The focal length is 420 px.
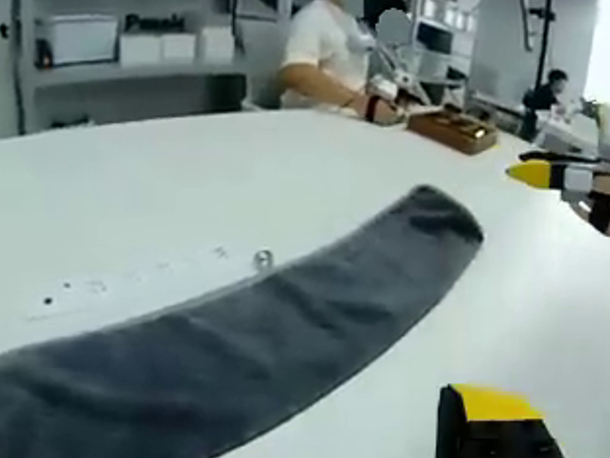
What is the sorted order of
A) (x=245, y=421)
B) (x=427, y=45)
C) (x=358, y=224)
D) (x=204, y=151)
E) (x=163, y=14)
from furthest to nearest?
(x=427, y=45), (x=163, y=14), (x=204, y=151), (x=358, y=224), (x=245, y=421)

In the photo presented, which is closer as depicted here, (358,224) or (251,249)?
(251,249)

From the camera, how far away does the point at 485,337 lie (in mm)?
478

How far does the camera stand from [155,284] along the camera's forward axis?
44.4 cm

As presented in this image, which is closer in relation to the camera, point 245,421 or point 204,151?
point 245,421

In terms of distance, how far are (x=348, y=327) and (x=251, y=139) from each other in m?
0.632

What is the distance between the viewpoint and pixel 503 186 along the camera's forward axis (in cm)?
102.8

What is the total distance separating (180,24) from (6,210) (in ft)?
8.082

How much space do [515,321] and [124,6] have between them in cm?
265.2

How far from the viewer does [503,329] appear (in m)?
0.498

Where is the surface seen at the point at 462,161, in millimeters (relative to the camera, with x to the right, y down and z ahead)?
(473, -187, 1154)

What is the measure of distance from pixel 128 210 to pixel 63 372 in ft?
1.094

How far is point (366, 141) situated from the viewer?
1112mm

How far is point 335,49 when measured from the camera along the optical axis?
143.4 cm

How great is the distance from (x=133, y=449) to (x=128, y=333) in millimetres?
123

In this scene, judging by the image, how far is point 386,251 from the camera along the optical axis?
1.934ft

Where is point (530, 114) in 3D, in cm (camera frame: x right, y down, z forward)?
(119.8, -54.4, 185.0)

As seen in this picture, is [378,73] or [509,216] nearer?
[509,216]

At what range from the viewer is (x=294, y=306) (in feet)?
1.468

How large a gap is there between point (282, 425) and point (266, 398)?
1.11 inches

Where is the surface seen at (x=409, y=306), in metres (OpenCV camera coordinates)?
(0.131, 0.093, 0.494)

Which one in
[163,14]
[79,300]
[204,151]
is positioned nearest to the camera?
[79,300]

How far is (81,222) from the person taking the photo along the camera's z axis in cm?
52.1
